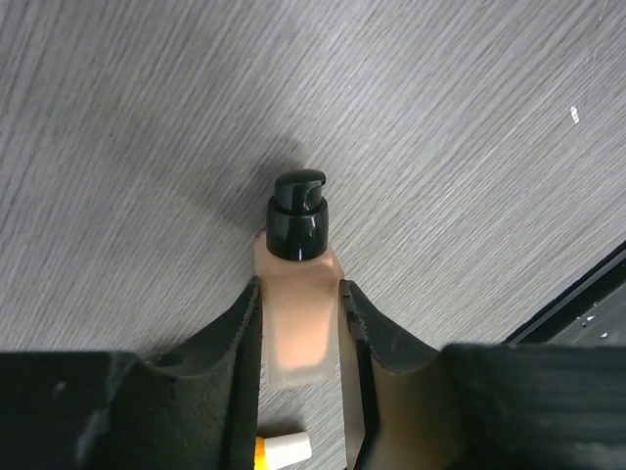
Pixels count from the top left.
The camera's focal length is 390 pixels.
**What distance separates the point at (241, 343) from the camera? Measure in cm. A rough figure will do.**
9cm

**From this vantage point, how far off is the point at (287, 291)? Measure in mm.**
140mm

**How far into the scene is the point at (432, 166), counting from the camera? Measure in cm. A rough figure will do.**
16cm

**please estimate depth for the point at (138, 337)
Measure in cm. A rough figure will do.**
18cm

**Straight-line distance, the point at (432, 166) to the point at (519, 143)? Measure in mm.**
40mm

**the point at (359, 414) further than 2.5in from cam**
Yep

